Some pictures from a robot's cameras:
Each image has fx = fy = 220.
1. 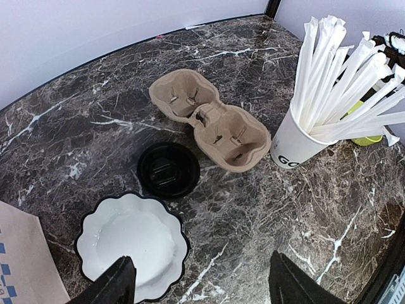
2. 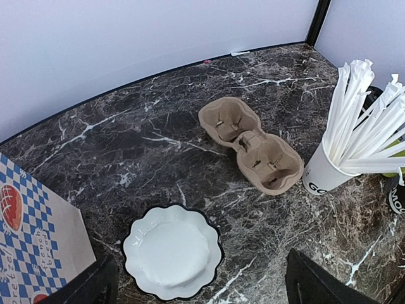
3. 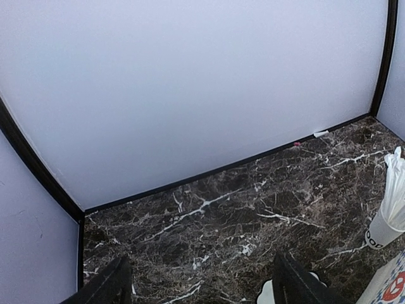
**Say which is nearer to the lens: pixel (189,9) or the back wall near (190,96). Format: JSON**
{"answer": "pixel (189,9)"}

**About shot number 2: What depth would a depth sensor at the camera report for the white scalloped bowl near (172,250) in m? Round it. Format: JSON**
{"answer_m": 0.30}

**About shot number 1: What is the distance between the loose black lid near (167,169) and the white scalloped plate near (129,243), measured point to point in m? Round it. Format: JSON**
{"answer_m": 0.12}

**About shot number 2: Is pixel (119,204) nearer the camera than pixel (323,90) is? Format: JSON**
{"answer": true}

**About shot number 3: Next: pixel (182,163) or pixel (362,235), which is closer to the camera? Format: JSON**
{"answer": "pixel (362,235)"}

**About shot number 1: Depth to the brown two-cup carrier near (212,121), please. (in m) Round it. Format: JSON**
{"answer_m": 0.33}

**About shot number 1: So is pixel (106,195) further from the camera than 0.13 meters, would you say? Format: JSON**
{"answer": true}

